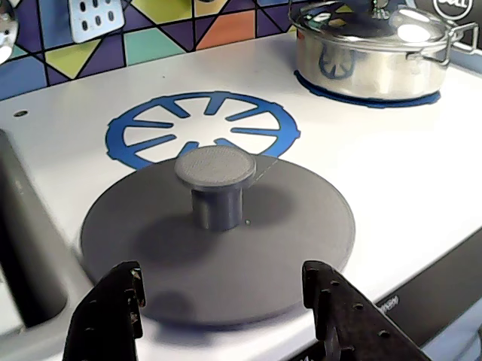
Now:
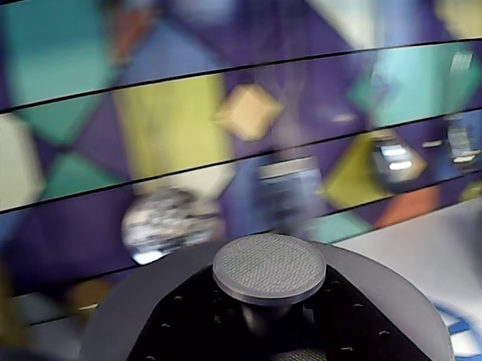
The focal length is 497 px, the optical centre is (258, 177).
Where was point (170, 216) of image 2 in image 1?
out of view
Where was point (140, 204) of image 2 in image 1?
out of view
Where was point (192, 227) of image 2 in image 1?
out of view
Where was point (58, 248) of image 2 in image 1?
out of view
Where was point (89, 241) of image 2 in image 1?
out of view
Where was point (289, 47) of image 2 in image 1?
out of view
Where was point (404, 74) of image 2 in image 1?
out of view
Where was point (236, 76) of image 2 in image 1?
out of view
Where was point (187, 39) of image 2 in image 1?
out of view
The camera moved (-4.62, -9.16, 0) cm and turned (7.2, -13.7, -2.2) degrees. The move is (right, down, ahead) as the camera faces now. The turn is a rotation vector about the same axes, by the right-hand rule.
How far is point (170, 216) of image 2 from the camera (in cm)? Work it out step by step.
Match in image 1: out of view, so can't triangulate
Depth by eye ≈ 32.5 cm
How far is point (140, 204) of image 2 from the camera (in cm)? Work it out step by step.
Match in image 1: out of view, so can't triangulate
Depth by eye ≈ 31.7 cm
